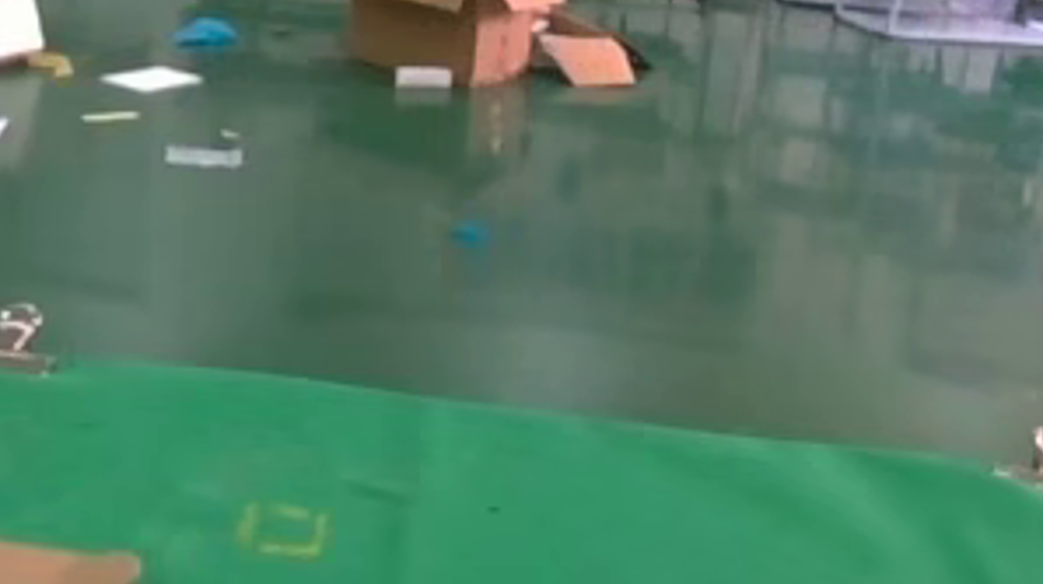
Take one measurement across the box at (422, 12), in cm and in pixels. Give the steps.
Physical size ≈ 58.4 cm
Opposite edges: (352, 6), (533, 24)
Apparent size = √((533 − 352)² + (24 − 6)²) = 182 px
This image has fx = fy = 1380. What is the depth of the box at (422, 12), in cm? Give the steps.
Distance = focal length × physical size / apparent size = 1380 × 58.4 / 182 = 442.8 cm
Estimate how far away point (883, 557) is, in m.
0.652
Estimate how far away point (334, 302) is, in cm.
273.6
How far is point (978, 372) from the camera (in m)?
2.563
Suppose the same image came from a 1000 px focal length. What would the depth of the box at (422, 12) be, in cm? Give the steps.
Distance = focal length × physical size / apparent size = 1000 × 58.4 / 182 = 320.9 cm
